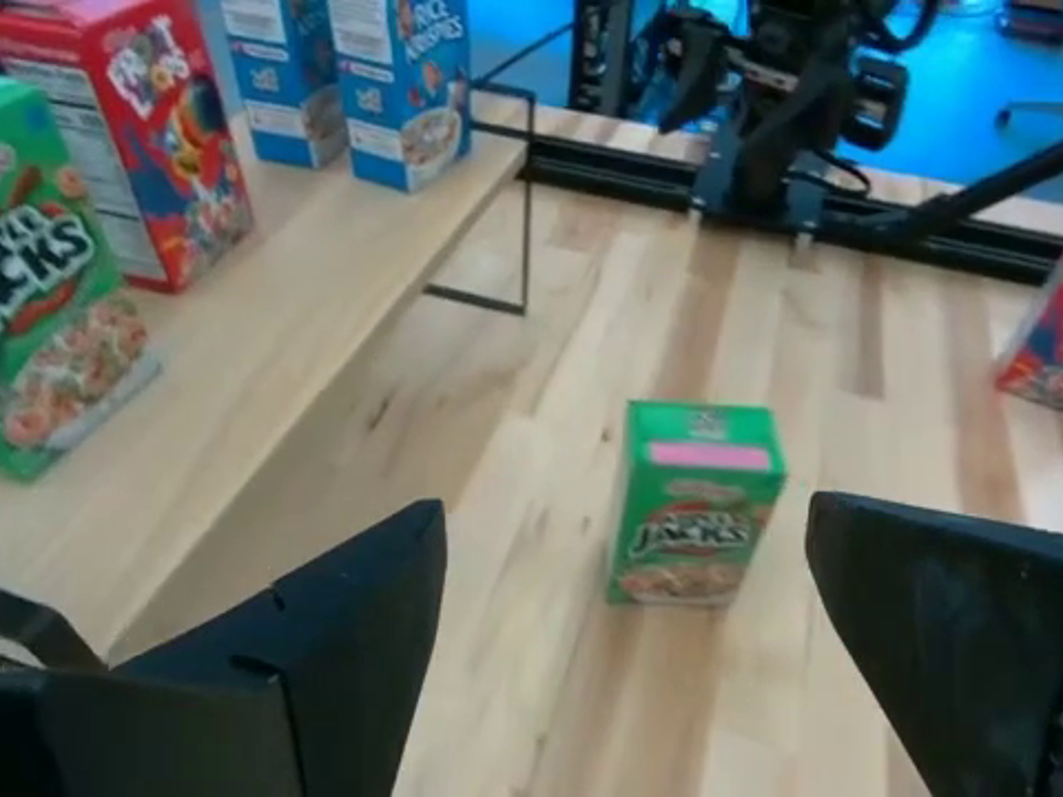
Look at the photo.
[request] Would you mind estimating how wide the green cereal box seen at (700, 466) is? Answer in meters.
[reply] 0.071 m
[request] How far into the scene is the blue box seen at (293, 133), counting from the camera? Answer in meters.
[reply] 0.425 m
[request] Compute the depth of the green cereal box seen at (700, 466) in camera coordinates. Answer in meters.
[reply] 0.322 m
